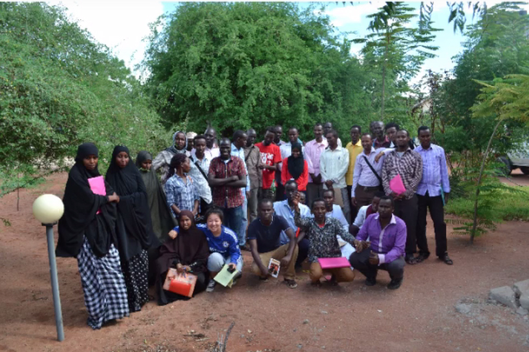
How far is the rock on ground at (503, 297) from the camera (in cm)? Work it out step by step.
Opposite edges: (488, 293), (517, 304)
Actual span ~ 34.2 cm
Apparent span = sqrt((517 - 488)**2 + (304 - 293)**2) = 31 px
Focal length ~ 450 px
Distance = focal length * actual span / apparent span = 450 * 34.2 / 31 = 496.5 cm
